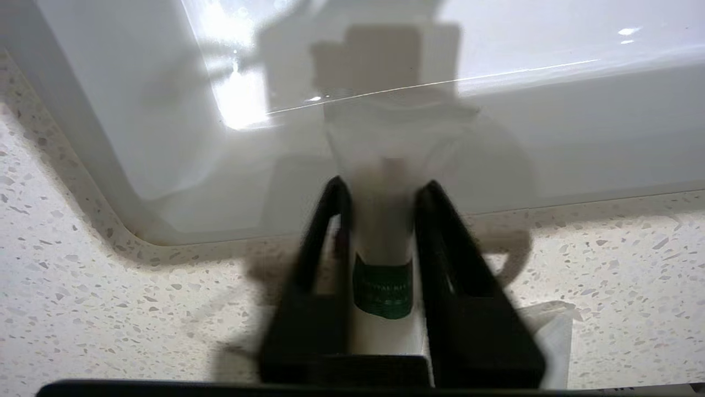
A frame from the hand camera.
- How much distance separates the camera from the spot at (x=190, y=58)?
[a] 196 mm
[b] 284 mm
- a
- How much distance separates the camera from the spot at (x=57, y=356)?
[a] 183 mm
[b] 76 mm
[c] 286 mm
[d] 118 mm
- a
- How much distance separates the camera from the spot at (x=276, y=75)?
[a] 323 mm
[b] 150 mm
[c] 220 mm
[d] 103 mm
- c
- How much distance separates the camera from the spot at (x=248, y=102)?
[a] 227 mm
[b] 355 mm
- a
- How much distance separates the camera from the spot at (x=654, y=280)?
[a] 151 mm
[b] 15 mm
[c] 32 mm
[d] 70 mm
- a
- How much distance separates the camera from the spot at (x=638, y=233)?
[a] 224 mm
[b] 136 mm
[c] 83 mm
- b
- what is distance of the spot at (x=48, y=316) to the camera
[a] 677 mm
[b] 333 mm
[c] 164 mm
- c
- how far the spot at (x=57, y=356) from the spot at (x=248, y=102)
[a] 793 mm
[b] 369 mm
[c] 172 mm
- c
